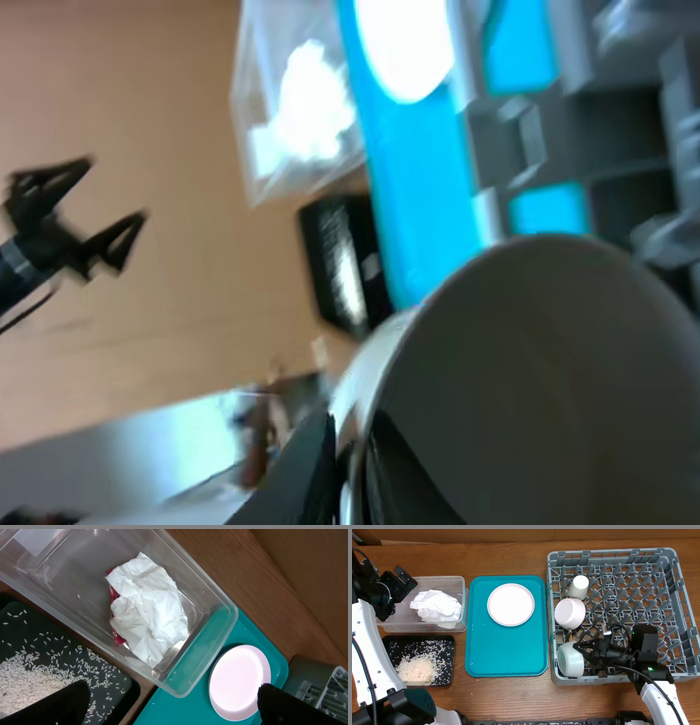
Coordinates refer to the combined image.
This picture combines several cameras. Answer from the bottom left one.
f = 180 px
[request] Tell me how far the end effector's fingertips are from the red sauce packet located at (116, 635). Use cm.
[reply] 22.3
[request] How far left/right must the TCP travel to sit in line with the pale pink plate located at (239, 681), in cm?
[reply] right: 16.3
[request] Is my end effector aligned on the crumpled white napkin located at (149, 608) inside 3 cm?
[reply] no
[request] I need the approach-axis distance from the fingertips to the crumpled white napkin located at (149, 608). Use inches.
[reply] 8.5
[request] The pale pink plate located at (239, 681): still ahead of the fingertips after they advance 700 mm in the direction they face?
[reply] no
